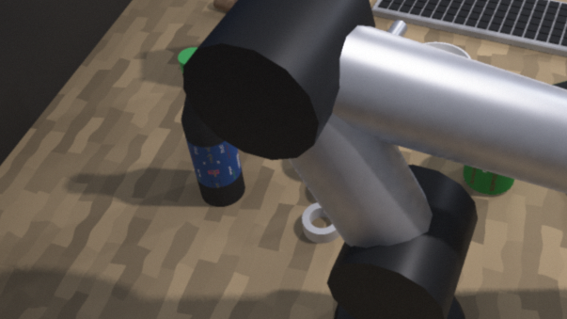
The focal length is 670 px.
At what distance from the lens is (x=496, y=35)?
1.059 metres

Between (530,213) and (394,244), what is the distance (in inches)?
13.87

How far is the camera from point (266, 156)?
50.6cm

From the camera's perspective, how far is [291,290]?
0.795 m

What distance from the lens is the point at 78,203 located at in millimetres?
915

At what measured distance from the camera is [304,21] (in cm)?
45.7

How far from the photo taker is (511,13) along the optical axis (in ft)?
3.569

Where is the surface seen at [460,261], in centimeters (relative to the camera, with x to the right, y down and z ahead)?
(15.6, 9.0, 59.0)

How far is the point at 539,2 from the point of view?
110.2 cm

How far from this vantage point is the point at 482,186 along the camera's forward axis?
849 millimetres

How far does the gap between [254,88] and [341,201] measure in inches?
5.24

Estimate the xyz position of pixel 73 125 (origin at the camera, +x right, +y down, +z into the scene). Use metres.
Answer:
(-0.318, -0.052, 1.022)

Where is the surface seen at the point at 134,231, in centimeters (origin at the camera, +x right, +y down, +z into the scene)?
(-19.2, 9.3, 87.4)

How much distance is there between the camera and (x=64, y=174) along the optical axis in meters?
0.955
